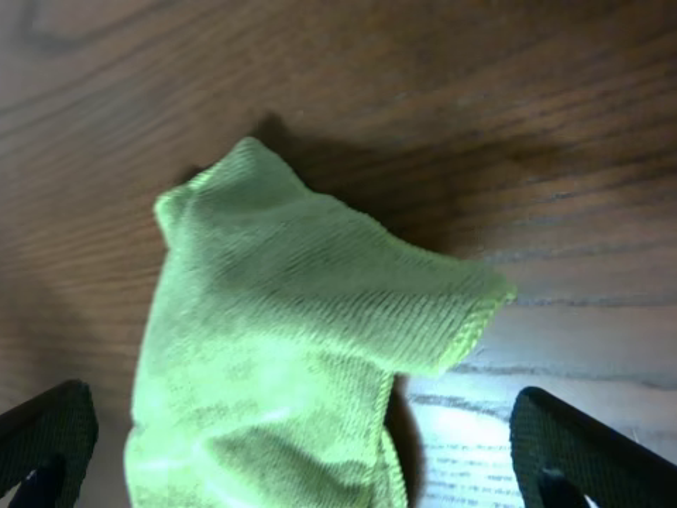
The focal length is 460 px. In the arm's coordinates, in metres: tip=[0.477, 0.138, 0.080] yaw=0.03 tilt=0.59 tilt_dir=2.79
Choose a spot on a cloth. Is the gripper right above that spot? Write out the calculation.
Cloth: at (308, 308)
Spot straight below the gripper: (364, 360)
Error right in the image ~ -0.019 m
Error up in the image ~ 0.011 m
Image right, in the arm's axes = (cos(yaw), sin(yaw)) = (cos(0.03), sin(0.03)) = (1.000, 0.030)
Image up, in the arm's axes = (-sin(yaw), cos(yaw)) = (-0.030, 1.000)
Move = error right * image right + error up * image up = -0.019 * (1.000, 0.030) + 0.011 * (-0.030, 1.000) = (-0.019, 0.010) m
Goal = tip + move = (0.477, 0.138) + (-0.019, 0.010) = (0.458, 0.148) m
Length of the move = sqrt((-0.019)**2 + 0.010**2) = 0.021 m
Lined up (within 0.02 m)? 0.021 >= 0.02, so no
